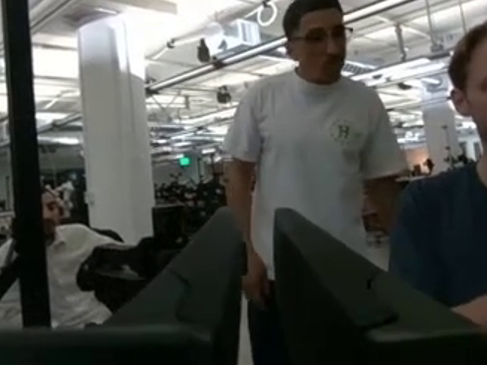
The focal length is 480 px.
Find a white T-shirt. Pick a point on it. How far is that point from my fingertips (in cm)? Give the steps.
Where the fingertips would meet: at (259, 228), depth ≈ 11.0 cm
White T-shirt: at (310, 130), depth ≈ 114.1 cm
Forward = object depth − fingertip depth = 114.1 − 11.0 = 103.1 cm
Right of the fingertips ≈ 21.7 cm
Down from the fingertips ≈ -5.2 cm
Distance = √(forward² + right² + down²) = √(103.1² + 21.7² + (-5.2)²) = 105.5 cm
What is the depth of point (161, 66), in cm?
509.8
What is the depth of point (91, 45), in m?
3.621
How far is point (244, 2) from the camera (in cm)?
406.4
